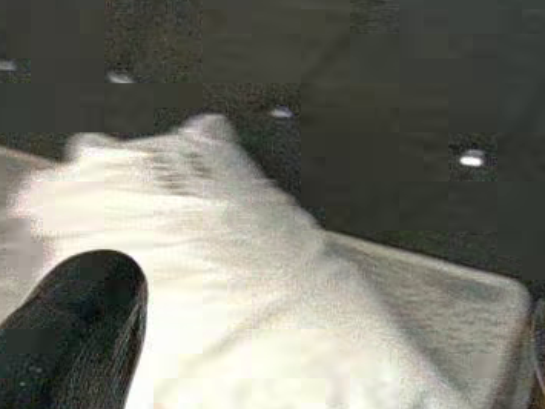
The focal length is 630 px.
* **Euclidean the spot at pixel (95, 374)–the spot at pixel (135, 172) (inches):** 25.0
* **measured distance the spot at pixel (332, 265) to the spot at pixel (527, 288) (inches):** 12.6
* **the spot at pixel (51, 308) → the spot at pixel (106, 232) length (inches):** 21.6
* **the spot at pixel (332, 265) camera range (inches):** 23.3
